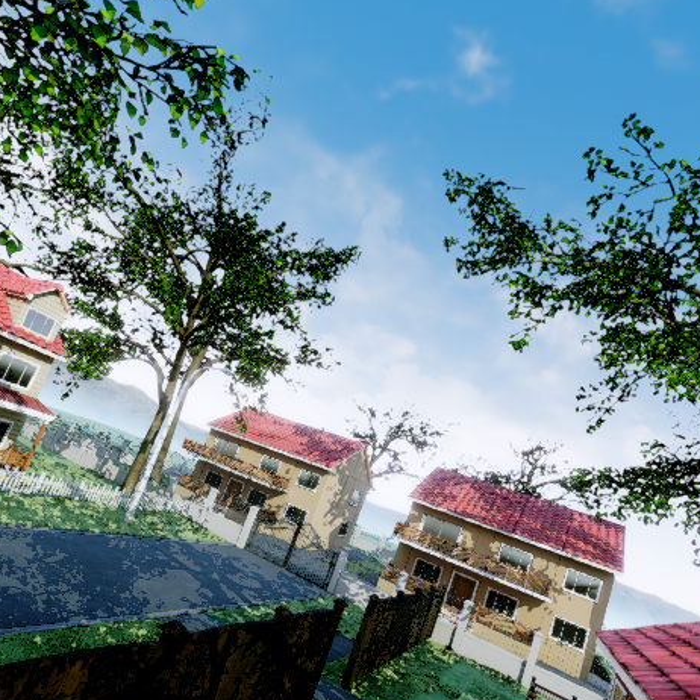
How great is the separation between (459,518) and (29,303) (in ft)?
96.1

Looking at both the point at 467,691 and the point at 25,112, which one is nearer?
the point at 25,112

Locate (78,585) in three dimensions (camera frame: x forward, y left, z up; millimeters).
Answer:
(12641, 7828, -6807)

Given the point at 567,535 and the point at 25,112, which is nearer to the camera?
the point at 25,112

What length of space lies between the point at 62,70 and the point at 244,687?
8.84m

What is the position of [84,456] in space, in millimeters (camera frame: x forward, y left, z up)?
(34687, 20343, -8260)

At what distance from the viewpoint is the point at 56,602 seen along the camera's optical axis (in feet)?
36.5

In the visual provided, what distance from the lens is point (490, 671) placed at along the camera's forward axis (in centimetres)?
2025

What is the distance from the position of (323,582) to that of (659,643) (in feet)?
57.5

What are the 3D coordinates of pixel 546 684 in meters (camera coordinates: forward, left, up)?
(20.35, -8.49, -14.59)

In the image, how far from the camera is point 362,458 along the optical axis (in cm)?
4408

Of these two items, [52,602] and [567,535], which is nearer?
[52,602]

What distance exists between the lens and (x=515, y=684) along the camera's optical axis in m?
20.1

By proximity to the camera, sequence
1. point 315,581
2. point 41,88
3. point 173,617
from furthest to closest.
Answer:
1. point 315,581
2. point 173,617
3. point 41,88

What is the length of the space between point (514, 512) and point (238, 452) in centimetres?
2302

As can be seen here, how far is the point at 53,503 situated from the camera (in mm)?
19644

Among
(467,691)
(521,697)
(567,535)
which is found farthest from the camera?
(567,535)

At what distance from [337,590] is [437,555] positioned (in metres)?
8.45

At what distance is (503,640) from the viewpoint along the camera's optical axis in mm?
28207

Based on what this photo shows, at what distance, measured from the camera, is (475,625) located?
2900 cm

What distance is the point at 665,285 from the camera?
21028 mm

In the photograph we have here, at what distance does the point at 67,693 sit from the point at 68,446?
3688 centimetres

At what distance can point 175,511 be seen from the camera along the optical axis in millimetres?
30035
